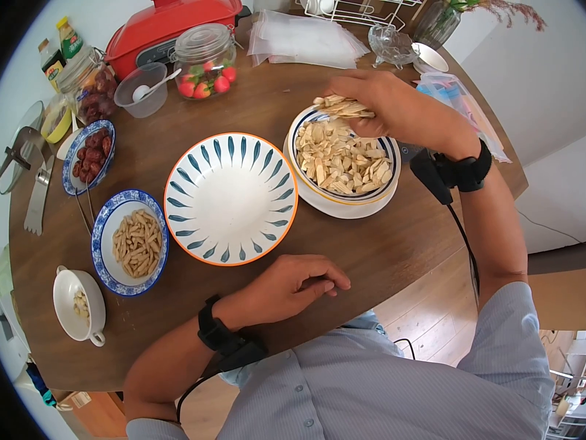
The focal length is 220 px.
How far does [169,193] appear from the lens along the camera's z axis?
0.26 meters

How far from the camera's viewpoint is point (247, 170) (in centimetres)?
32.6

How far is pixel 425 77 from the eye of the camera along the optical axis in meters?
0.35

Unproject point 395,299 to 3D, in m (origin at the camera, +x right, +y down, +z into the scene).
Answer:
(0.543, 0.431, 1.058)

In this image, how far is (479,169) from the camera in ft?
0.52

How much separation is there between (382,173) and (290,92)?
23.5cm

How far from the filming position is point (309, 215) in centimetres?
32.6

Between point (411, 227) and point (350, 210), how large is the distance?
128 mm

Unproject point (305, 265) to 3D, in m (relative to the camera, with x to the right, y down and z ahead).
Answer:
(0.014, 0.051, 0.251)

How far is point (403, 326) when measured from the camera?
1064 mm

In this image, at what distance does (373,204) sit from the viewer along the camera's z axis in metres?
0.33

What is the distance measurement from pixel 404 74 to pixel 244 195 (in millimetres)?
515

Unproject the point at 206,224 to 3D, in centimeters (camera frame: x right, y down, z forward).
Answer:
(-12.2, 0.6, 30.0)

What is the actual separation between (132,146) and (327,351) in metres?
0.49

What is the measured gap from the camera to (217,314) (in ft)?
0.77

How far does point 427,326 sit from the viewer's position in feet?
3.54

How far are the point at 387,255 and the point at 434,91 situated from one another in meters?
0.36
